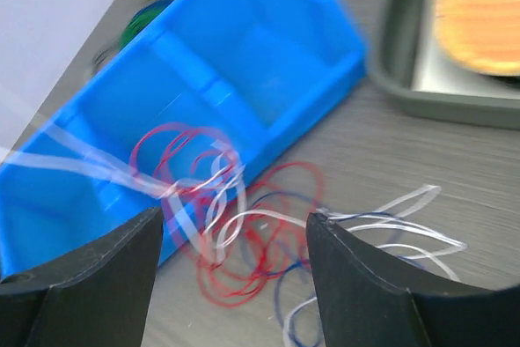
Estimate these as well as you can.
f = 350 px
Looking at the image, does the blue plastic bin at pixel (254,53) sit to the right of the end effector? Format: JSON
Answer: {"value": true}
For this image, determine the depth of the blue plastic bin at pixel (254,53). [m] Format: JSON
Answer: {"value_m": 0.495}
